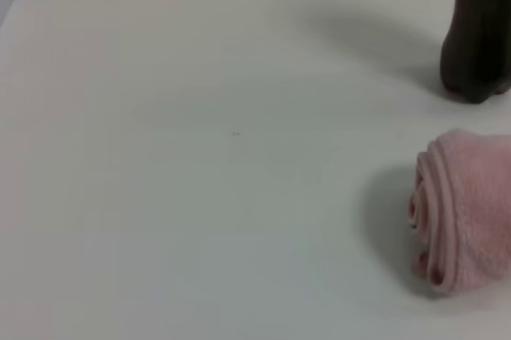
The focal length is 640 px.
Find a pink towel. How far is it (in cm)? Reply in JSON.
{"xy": [474, 204], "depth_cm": 36.2}
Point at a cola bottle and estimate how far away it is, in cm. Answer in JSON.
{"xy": [483, 48], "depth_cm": 46.1}
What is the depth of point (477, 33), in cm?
45.3
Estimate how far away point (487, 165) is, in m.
0.366
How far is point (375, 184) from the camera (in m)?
0.463
